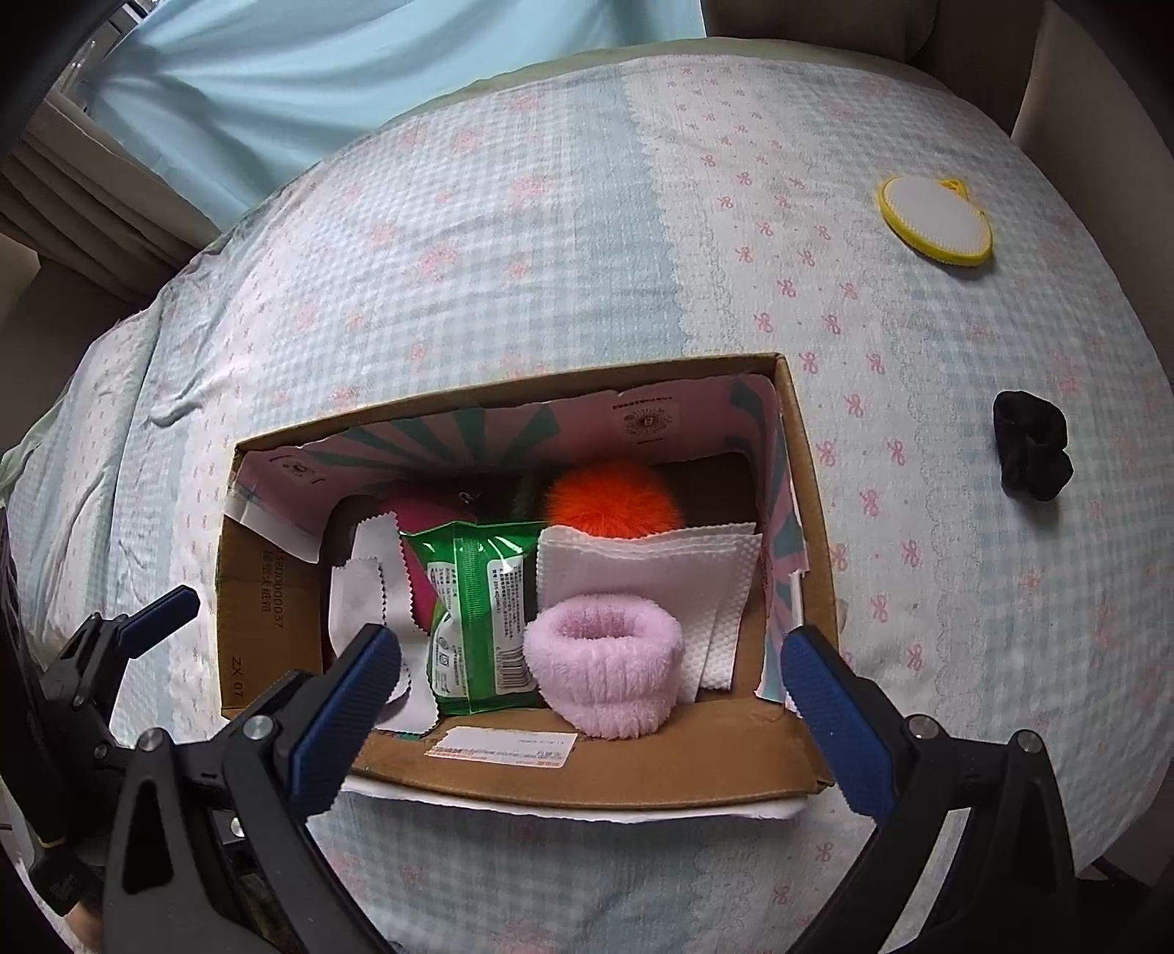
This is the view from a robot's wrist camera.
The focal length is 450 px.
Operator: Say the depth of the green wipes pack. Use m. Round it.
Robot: 0.21
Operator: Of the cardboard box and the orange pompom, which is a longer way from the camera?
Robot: orange pompom
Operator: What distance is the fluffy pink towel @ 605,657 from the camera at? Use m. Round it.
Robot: 0.18
